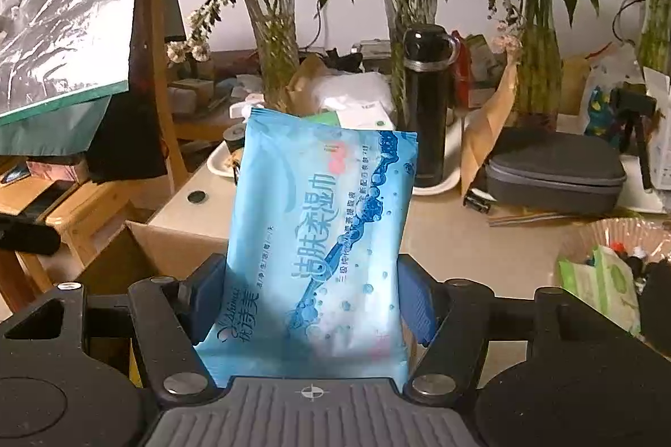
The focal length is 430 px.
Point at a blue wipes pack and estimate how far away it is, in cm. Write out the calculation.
Pixel: (318, 239)
Edges: (227, 247), (398, 253)
Size in the image = √((398 - 227)² + (253 - 247)²) = 171 px
Actual size ≈ 5.6 cm
Depth = focal length × actual size / size in the image = 430 × 5.6 / 171 = 14.1 cm
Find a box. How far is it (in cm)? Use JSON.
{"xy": [160, 250], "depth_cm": 35.6}
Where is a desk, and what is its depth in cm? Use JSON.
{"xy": [487, 239], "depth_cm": 52.3}
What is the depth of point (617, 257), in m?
0.392
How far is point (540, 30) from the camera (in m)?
0.608
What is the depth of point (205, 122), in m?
1.133
